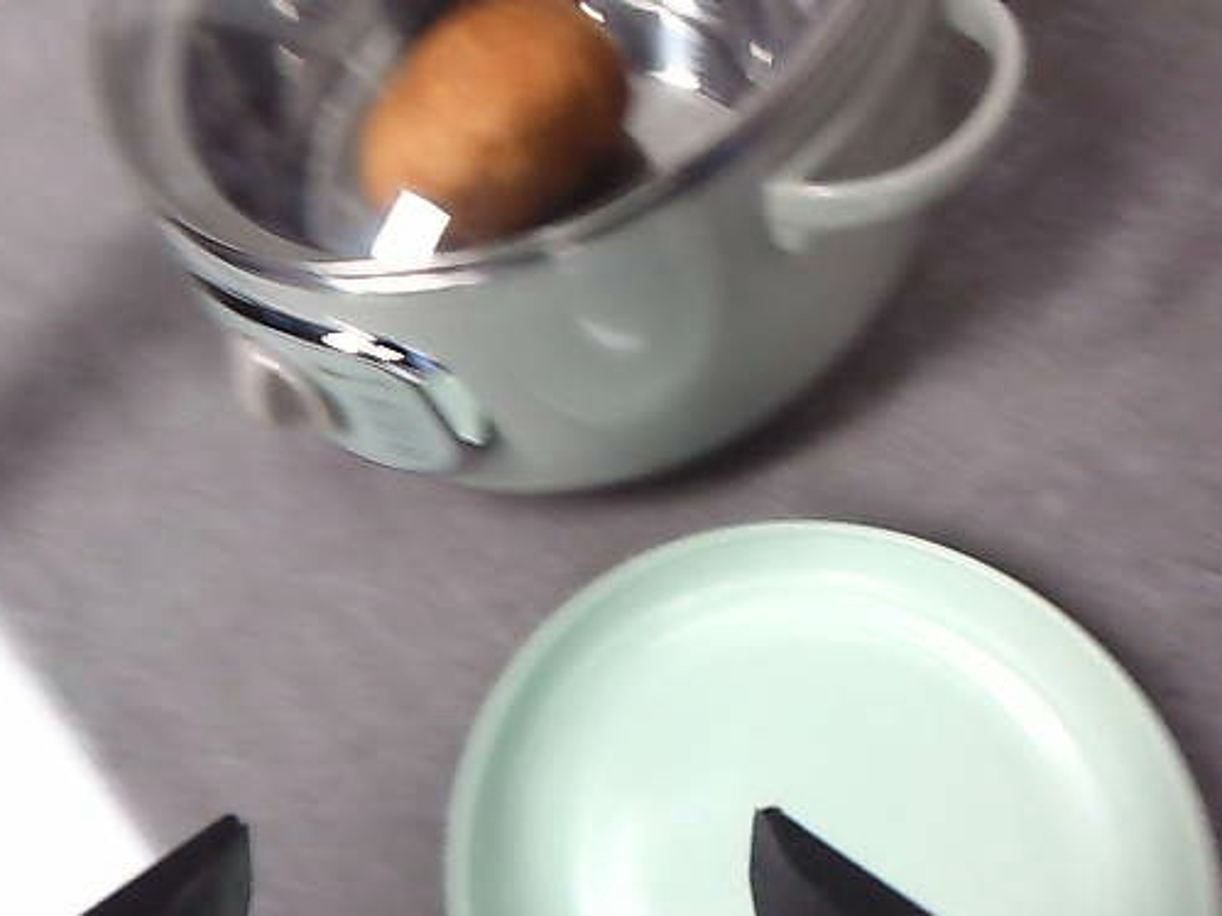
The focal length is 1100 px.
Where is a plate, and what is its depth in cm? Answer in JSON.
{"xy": [858, 679], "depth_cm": 33.4}
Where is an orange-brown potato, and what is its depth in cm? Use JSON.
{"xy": [500, 111], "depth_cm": 33.7}
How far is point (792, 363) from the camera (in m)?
0.331
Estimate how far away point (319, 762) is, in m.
0.391
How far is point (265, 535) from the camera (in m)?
0.433
